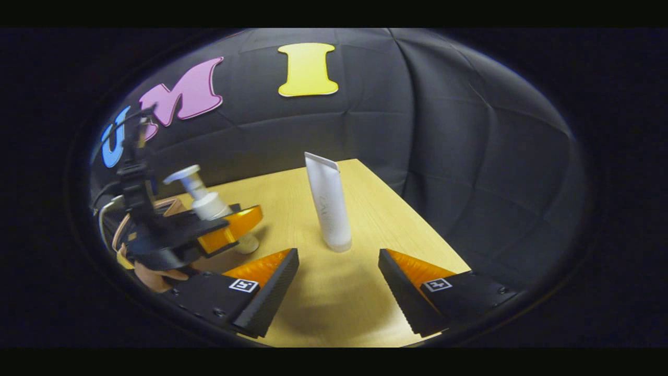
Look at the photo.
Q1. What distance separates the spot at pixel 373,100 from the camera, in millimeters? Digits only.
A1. 376

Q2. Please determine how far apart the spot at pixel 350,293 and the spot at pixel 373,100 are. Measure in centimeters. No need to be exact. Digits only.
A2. 53

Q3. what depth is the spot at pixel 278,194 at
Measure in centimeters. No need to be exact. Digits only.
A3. 35

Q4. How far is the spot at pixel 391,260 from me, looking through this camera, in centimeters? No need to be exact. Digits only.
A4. 12

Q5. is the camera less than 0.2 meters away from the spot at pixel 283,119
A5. No.

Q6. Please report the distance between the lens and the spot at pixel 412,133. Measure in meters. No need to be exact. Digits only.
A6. 0.49

